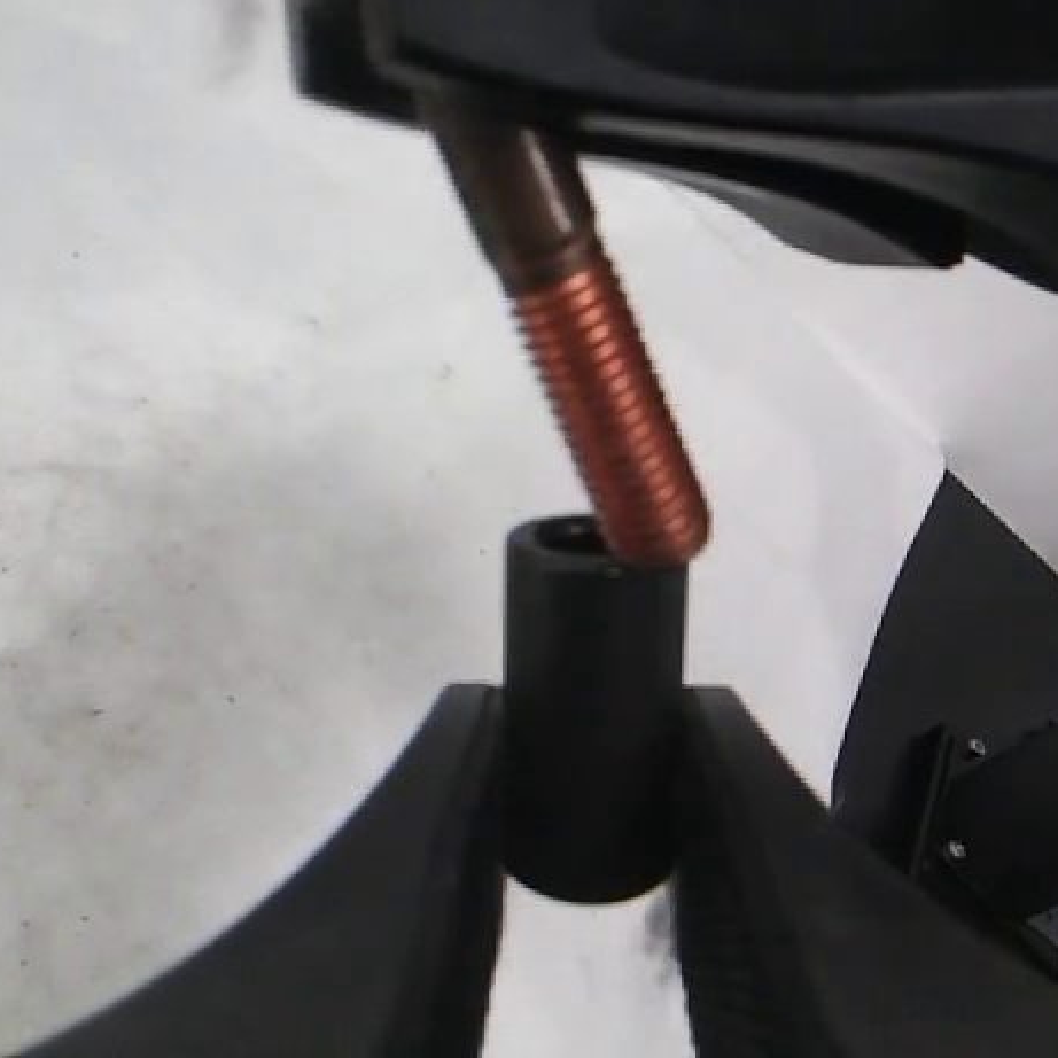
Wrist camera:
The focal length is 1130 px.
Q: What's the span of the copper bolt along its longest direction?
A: Approximately 1.7 inches.
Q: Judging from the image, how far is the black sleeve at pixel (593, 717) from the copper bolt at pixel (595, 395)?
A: Approximately 1.3 inches.
